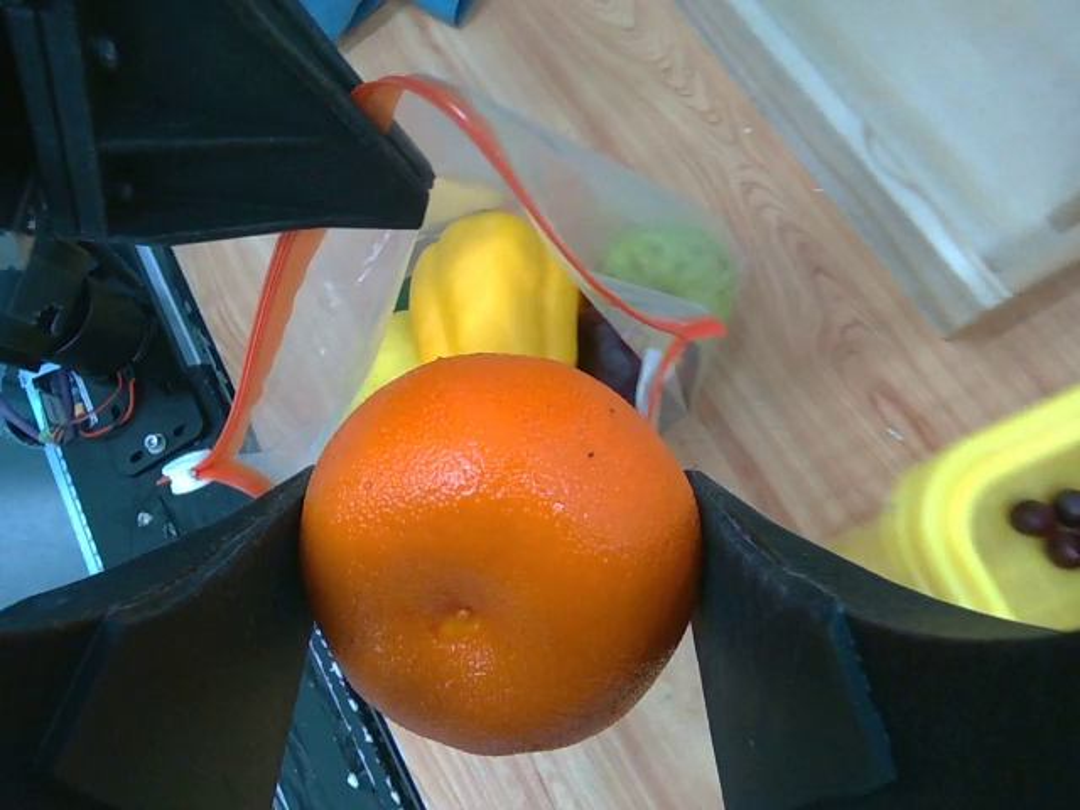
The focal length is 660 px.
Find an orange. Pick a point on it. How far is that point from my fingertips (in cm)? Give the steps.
Where the fingertips would meet: pixel (506, 487), depth ≈ 14.9 cm
Orange: pixel (502, 549), depth ≈ 10.4 cm
Forward = object depth - fingertip depth = 10.4 - 14.9 = -4.5 cm
Right of the fingertips ≈ 0.1 cm
Down from the fingertips ≈ 0.4 cm
Total distance = √(forward² + right² + down²) = √((-4.5)² + 0.1² + 0.4²) = 4.5 cm
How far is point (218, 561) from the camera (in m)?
0.091
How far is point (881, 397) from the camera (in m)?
0.395
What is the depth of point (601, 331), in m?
0.297
